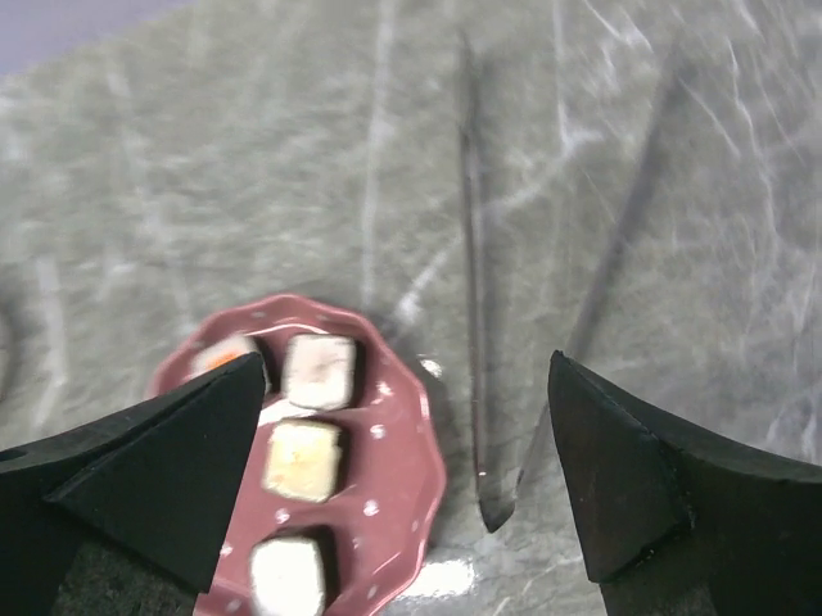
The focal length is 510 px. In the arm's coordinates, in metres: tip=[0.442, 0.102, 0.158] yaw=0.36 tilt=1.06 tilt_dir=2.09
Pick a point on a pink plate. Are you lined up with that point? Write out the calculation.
Pink plate: at (378, 519)
Where the gripper would land if lowered straight down: (482, 377)
Error right in the picture: about -0.058 m
Error up in the picture: about -0.078 m
Picture right, in the arm's axes = (cos(yaw), sin(yaw)) = (cos(0.36), sin(0.36)) = (0.936, 0.352)
Picture up, in the arm's axes = (-sin(yaw), cos(yaw)) = (-0.352, 0.936)
Move = error right * picture right + error up * picture up = -0.058 * (0.936, 0.352) + (-0.078) * (-0.352, 0.936) = (-0.027, -0.093) m
New position = tip + move = (0.442, 0.102) + (-0.027, -0.093) = (0.415, 0.009) m
Length of the move = sqrt((-0.027)^2 + (-0.093)^2) = 0.097 m
Lined up (within 0.02 m)? 0.097 >= 0.02, so no
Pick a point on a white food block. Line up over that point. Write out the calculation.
White food block: at (317, 371)
Where the gripper would land if lowered straight down: (482, 377)
Error right in the picture: about -0.085 m
Error up in the picture: about 0.003 m
Picture right, in the arm's axes = (cos(yaw), sin(yaw)) = (cos(0.36), sin(0.36)) = (0.936, 0.352)
Picture up, in the arm's axes = (-sin(yaw), cos(yaw)) = (-0.352, 0.936)
Move = error right * picture right + error up * picture up = -0.085 * (0.936, 0.352) + 0.003 * (-0.352, 0.936) = (-0.081, -0.027) m
New position = tip + move = (0.442, 0.102) + (-0.081, -0.027) = (0.361, 0.075) m
Length of the move = sqrt((-0.081)^2 + (-0.027)^2) = 0.085 m
Lined up before the move (within 0.02 m)? 0.085 >= 0.02, so no
